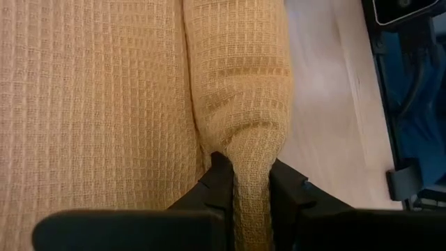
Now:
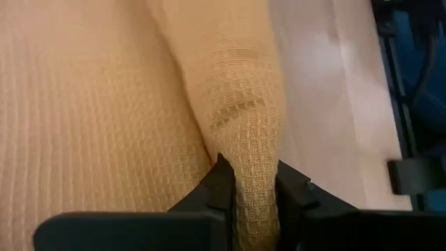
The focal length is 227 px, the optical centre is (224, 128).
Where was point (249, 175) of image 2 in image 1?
moved
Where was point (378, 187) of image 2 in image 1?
[380, 196]
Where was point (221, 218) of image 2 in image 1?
on the gripper
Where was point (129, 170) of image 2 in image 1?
hidden
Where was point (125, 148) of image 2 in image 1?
hidden
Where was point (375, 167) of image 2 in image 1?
[377, 179]
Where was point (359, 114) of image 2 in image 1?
[363, 134]
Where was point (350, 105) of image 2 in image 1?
[357, 126]
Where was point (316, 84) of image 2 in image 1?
[330, 112]
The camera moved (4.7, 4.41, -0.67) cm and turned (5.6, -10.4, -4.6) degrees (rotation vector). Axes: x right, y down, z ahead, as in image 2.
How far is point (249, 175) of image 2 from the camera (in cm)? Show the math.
Match in image 1: it moved, so can't triangulate
Depth by eye ~ 8.2 cm
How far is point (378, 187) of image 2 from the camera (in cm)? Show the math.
Match in image 1: (380, 196)
Lens distortion: small
With the camera's turn undone = (380, 196) rotated by (-5.6, 10.4, 4.6) degrees = (450, 252)
Shift in x = 450 - 378 = 72 px
Pixels from centre = 450 - 224 = 226 px
Depth = (focal length * move right - pixels from centre * move ahead) / shift = (227 * 4.7 - 226 * (-0.67)) / 72 = (1066.9 - (-151.42)) / 72 = 1218.32 / 72 = 16.9 cm
